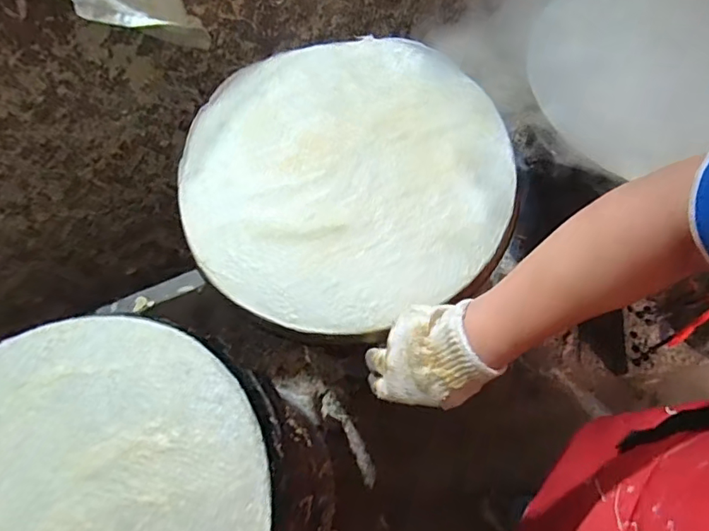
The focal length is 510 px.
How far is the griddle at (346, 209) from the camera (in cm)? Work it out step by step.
Edge pixels: (176, 190), (515, 190)
Physical span ~ 40.1 cm
Span in the image = 515 - 176 = 339 px
Depth = focal length * physical span / span in the image = 510 * 40.1 / 339 = 60.3 cm
